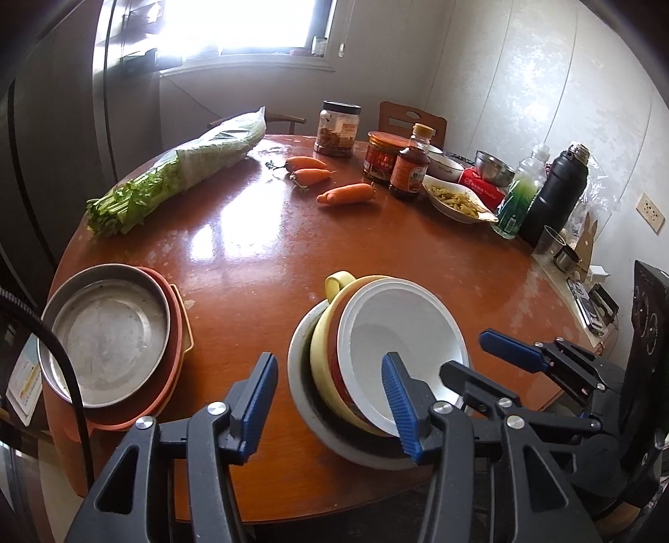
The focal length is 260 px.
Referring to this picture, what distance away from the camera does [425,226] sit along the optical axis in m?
0.411

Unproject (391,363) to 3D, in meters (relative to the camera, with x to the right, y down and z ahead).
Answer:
(0.027, 0.032, 0.110)

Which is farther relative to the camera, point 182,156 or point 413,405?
point 182,156

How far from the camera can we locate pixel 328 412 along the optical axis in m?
0.146

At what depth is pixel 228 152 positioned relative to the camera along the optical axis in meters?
0.387

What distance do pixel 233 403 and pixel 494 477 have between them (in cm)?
9.4

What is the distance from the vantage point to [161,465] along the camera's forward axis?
5.2 cm

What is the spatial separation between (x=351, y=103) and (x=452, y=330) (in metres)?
1.476

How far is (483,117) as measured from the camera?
0.873m

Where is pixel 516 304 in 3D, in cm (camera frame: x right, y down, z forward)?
(28.5, 1.9, 32.2)

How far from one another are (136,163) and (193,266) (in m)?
0.976

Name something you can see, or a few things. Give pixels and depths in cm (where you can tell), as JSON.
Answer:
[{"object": "yellow handled bowl", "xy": [330, 333], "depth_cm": 14.7}, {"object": "sauce bottle", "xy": [412, 168], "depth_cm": 40.9}, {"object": "green bottle", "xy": [518, 196], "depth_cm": 39.4}, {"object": "metal plate", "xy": [105, 333]}, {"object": "grey outer bowl", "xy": [300, 367], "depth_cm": 16.1}, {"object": "white bowl", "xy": [401, 330], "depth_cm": 18.9}]

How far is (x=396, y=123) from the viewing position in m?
1.145

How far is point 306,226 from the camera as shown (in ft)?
1.128

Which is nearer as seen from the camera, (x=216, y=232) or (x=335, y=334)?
(x=335, y=334)

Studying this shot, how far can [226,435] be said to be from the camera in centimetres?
6.7

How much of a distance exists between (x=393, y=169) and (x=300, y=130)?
1.049m

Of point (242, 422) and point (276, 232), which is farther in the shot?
point (276, 232)
